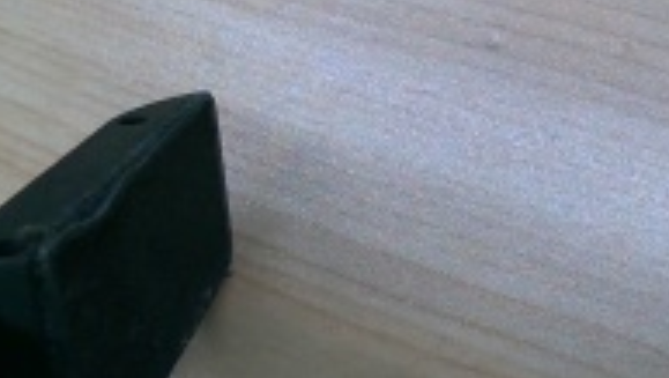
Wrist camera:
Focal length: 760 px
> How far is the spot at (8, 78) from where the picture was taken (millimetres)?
~124 mm
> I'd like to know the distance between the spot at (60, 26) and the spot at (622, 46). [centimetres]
~8.8 cm
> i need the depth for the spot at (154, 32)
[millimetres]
~123 mm
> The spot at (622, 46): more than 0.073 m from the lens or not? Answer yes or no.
yes
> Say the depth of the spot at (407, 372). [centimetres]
~9.8 cm
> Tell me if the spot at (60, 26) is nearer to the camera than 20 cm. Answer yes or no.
yes
